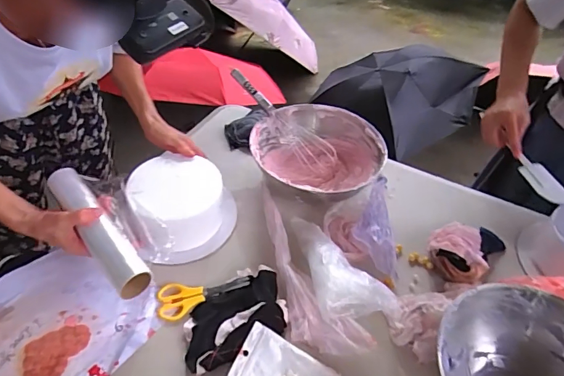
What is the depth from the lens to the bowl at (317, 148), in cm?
79.5
